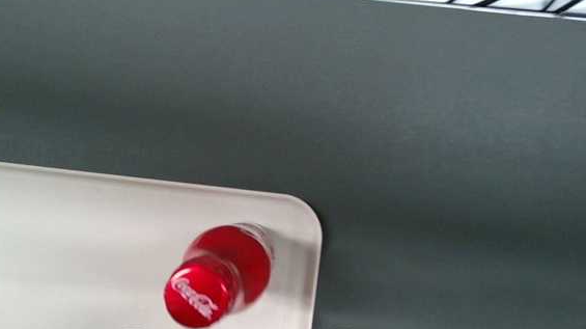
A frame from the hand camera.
How wide is the red cap, for grasping purposes? No need to be exact. Write numbers in words. three centimetres
Could you estimate how far the tray is from the camera? No need to be exact. Write numbers in words. thirty-five centimetres
distance from the tray near [48, 261] to the bottle near [223, 274]? No need to be exact. Write numbers in words. twenty-three centimetres
